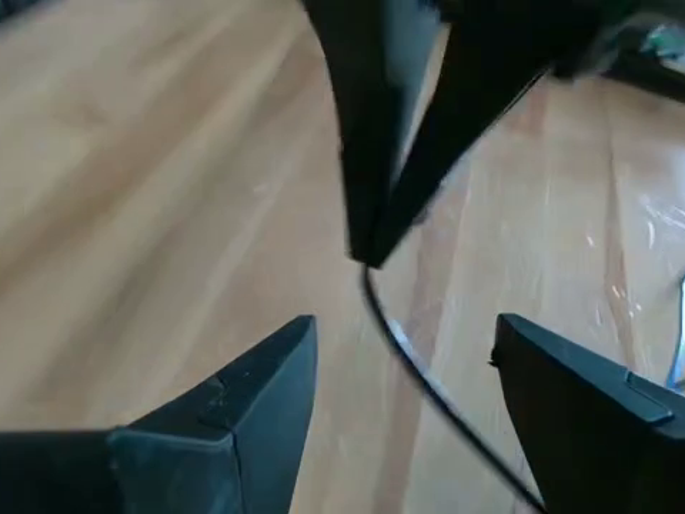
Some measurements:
**Question:** Say which is more distant from the camera: the spot at (x=380, y=310) or the spot at (x=103, y=102).
**Answer:** spot at (x=103, y=102)

**Question:** What's the depth to the spot at (x=517, y=77)? Use centimeters. Just the number.
**Answer:** 8.9

**Question:** Farther one, the spot at (x=562, y=463) or the spot at (x=440, y=104)?
**Answer:** spot at (x=440, y=104)

**Question:** What's the camera's distance to the spot at (x=550, y=32)? Use centimeters. Just the number.
**Answer:** 8.9

**Question:** How far does the camera sit from the spot at (x=171, y=42)? Use centimeters. Just the number.
**Answer:** 28.5

